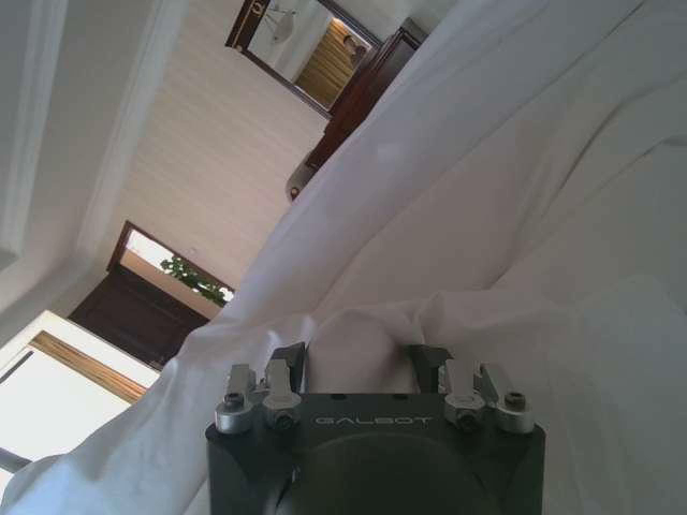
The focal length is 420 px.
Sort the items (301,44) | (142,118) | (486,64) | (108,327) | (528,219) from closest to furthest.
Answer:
(528,219) < (486,64) < (301,44) < (142,118) < (108,327)

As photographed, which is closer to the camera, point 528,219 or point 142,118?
point 528,219

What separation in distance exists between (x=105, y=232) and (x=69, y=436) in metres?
2.282

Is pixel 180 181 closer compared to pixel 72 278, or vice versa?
pixel 180 181

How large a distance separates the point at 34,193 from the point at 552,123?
387.6 cm

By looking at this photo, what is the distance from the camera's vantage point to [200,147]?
12.416 ft

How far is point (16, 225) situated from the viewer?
11.202 feet

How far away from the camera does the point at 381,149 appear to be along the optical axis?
16.16 inches

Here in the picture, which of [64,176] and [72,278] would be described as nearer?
[64,176]

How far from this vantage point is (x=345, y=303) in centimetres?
35.7

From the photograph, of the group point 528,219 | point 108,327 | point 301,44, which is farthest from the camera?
point 108,327

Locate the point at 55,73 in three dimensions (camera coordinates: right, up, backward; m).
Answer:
(-1.771, 1.172, -2.606)

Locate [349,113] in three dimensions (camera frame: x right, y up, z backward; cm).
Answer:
(7.3, 101.3, -288.4)

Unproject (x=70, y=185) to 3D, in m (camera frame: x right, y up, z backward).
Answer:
(-2.371, 0.668, -3.687)

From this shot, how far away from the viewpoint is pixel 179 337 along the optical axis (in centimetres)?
484.0

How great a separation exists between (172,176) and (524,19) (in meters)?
4.023

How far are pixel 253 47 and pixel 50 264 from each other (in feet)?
10.408

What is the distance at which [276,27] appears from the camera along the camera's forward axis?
3036mm

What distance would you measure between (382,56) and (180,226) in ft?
8.990

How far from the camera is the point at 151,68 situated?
342.7 centimetres

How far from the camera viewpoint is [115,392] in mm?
5015

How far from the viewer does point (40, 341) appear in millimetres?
4790

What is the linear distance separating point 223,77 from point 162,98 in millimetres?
621
